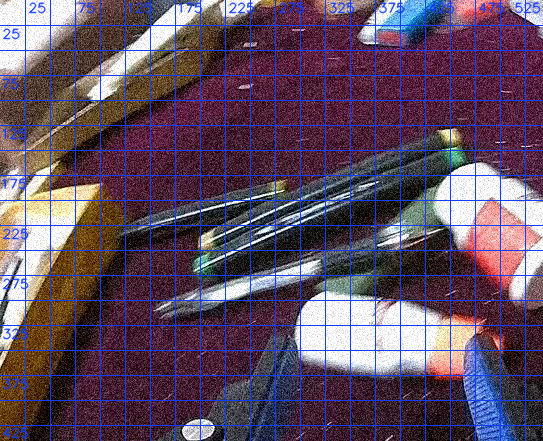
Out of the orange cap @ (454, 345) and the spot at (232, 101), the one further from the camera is the spot at (232, 101).
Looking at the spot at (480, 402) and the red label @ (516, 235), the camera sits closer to the spot at (480, 402).
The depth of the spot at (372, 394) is 149 mm.
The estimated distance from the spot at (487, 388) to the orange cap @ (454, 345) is 44 mm.
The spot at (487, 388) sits 83 mm from the camera.
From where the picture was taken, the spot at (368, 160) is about 210 mm away.
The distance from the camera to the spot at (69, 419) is 229 mm.
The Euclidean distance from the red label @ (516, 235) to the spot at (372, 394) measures 77 mm.
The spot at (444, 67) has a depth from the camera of 257 mm.
